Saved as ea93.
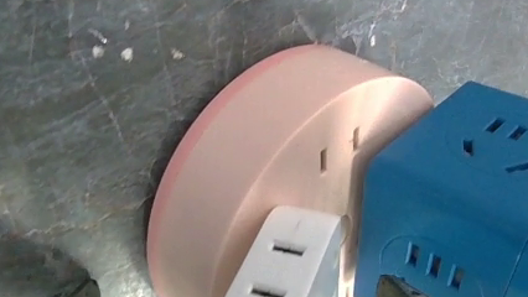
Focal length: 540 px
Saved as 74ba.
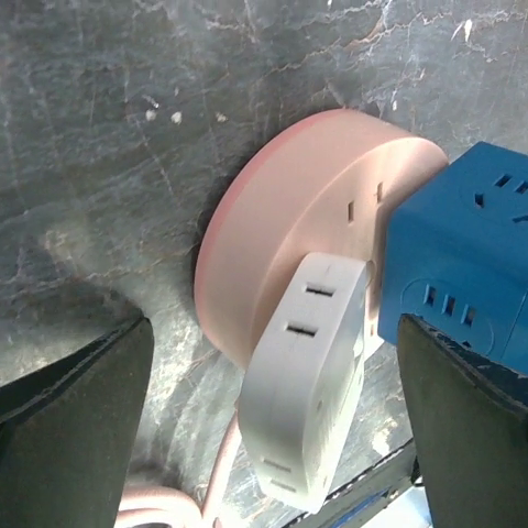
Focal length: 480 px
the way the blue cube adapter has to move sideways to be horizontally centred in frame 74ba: left.
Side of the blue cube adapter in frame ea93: right.
